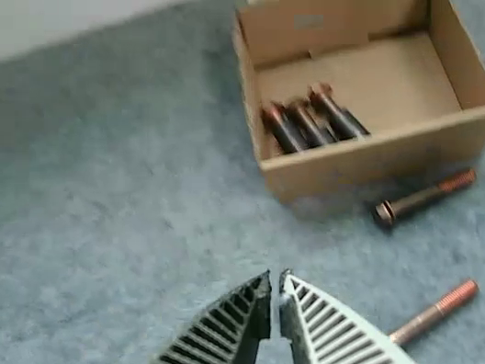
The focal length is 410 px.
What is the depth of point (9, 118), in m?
0.386
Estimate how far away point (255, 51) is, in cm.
34.5
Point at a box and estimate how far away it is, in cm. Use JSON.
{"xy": [386, 152], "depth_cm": 26.6}
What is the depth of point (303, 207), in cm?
29.9
